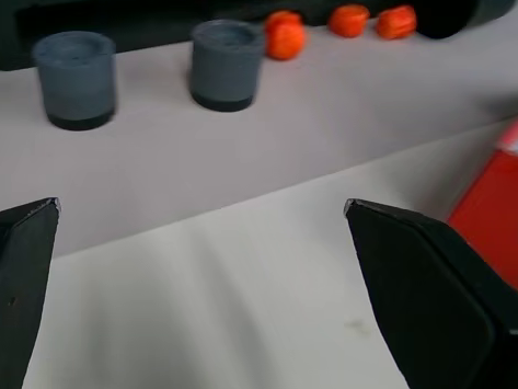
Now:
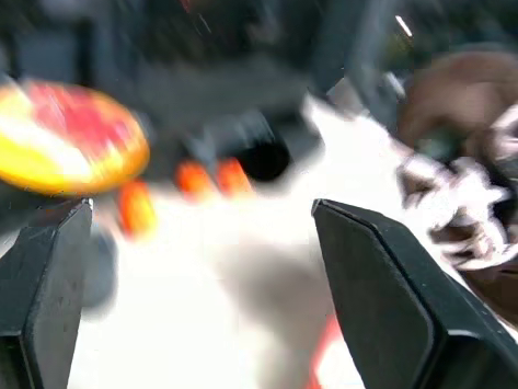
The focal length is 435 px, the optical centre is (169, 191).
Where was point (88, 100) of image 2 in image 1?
out of view
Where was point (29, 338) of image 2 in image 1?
on the gripper
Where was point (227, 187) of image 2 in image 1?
[389, 40]
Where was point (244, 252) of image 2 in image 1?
[404, 97]
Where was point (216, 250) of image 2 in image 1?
[370, 91]
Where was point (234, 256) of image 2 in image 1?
[392, 99]
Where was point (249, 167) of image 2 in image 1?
[419, 23]
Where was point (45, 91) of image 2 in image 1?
out of view
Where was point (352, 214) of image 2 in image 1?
on the gripper
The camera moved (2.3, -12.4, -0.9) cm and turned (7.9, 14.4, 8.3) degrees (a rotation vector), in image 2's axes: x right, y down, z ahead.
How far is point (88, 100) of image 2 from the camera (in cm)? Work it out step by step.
Same point in image 1: out of view, so can't triangulate
Estimated depth ≈ 46.5 cm
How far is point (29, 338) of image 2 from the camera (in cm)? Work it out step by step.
Same point in image 1: it moves with the camera, so can't triangulate
Estimated depth ≈ 6.2 cm
